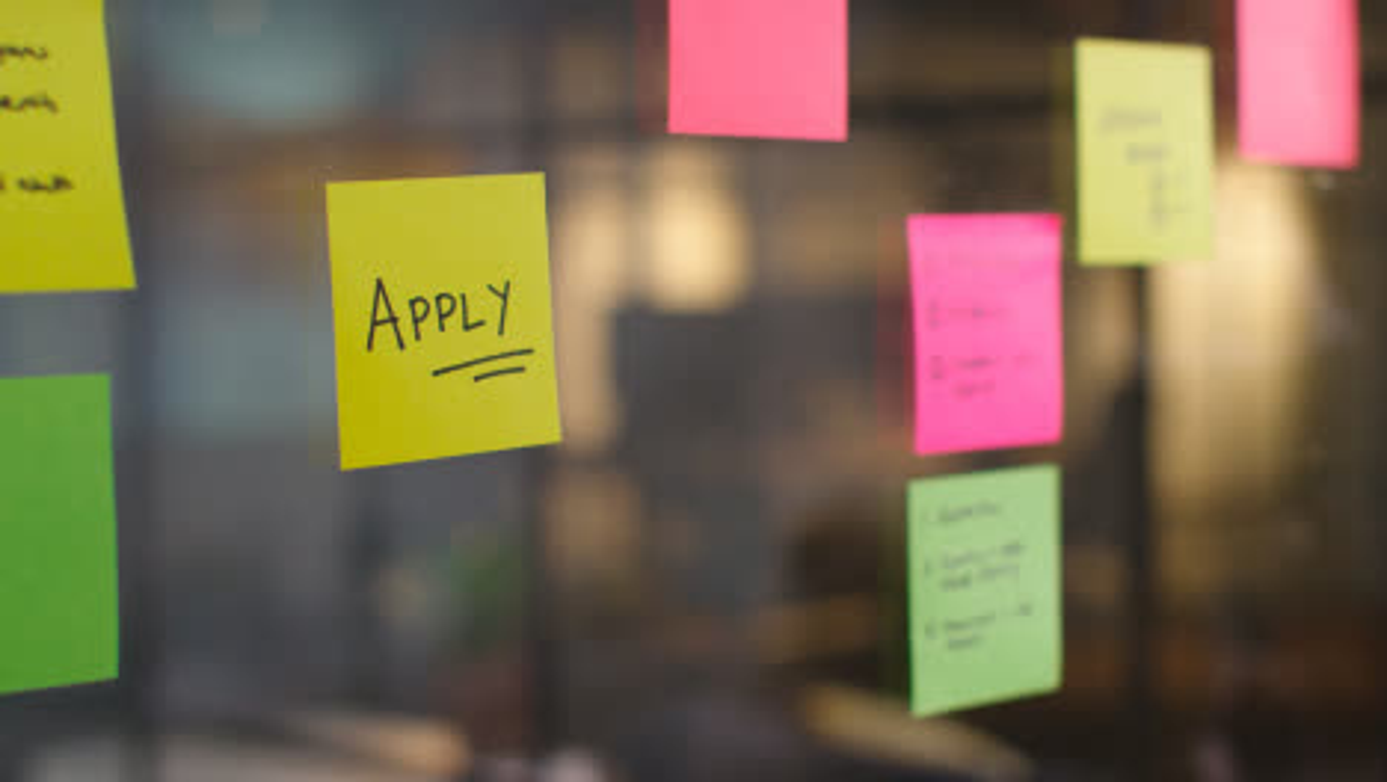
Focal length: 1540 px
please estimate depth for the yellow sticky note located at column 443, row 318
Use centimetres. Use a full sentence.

The yellow sticky note located at column 443, row 318 has a depth from the camera of 41.9 centimetres.

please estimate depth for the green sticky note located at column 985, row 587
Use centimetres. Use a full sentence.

The green sticky note located at column 985, row 587 has a depth from the camera of 50.2 centimetres.

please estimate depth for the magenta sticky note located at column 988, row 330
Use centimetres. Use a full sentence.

The magenta sticky note located at column 988, row 330 has a depth from the camera of 50.0 centimetres.

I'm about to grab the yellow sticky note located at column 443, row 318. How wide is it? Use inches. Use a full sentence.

Width-wise, the yellow sticky note located at column 443, row 318 comes in at 3.0 inches.

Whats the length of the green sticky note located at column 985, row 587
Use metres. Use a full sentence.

The length of the green sticky note located at column 985, row 587 is about 0.077 metres.

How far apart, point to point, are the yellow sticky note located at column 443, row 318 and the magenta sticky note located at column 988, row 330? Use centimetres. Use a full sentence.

The Euclidean distance from the yellow sticky note located at column 443, row 318 to the magenta sticky note located at column 988, row 330 measures 18.3 centimetres.

